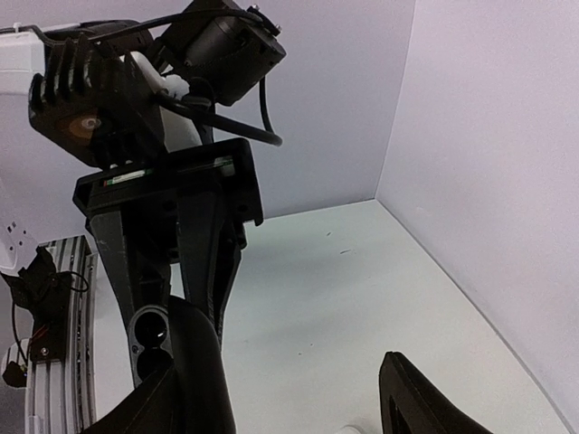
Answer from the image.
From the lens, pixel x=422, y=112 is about 0.619 m away.
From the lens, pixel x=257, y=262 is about 0.612 m away.
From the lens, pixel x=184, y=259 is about 0.127 m away.
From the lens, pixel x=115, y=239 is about 0.127 m away.
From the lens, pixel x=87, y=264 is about 0.562 m away.
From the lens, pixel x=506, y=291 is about 0.484 m away.
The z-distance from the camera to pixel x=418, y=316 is 0.521 m.
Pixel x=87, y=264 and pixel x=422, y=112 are 0.799 m apart.
